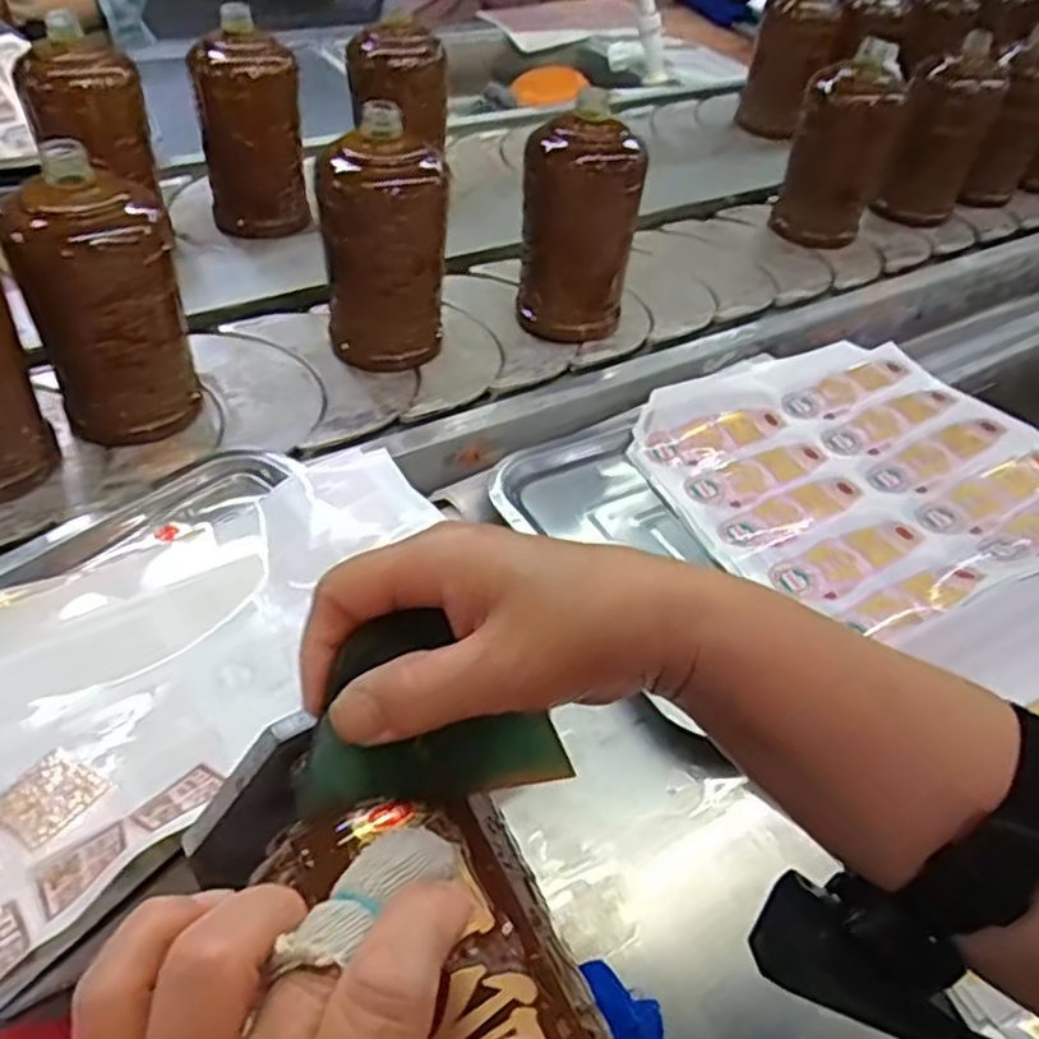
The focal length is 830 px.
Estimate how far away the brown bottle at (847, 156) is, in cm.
91.7
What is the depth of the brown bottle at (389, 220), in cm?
61.7
